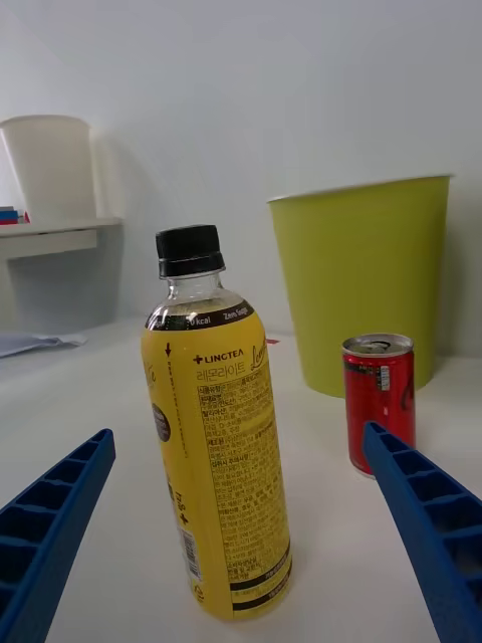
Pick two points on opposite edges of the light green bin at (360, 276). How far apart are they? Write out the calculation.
True size ≈ 16.5 cm
Edges: (290, 302), (439, 279)
Apparent size = √((439 − 290)² + (302 − 279)²) = 151 px
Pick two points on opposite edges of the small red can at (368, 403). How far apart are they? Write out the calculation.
True size ≈ 5.0 cm
Edges: (345, 404), (413, 403)
Apparent size = √((413 − 345)² + (404 − 403)²) = 68 px
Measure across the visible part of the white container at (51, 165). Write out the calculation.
True size ≈ 23.8 cm
Edges: (43, 115), (53, 224)
Apparent size = √((53 − 43)² + (224 − 115)²) = 109 px
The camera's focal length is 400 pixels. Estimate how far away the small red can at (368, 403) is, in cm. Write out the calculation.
Distance from the camera = focal length × true size ÷ apparent size = 400 × 5.0 ÷ 68 = 29.4 cm
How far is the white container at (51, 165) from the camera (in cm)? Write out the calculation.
Distance from the camera = focal length × true size ÷ apparent size = 400 × 23.8 ÷ 109 = 87.3 cm
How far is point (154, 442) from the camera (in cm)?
40.7
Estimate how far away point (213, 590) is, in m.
0.205
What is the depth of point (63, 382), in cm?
62.7
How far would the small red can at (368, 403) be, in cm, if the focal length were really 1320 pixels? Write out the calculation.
Distance from the camera = focal length × true size ÷ apparent size = 1320 × 5.0 ÷ 68 = 97.1 cm
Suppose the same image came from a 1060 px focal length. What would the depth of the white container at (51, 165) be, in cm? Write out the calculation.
Distance from the camera = focal length × true size ÷ apparent size = 1060 × 23.8 ÷ 109 = 231.4 cm
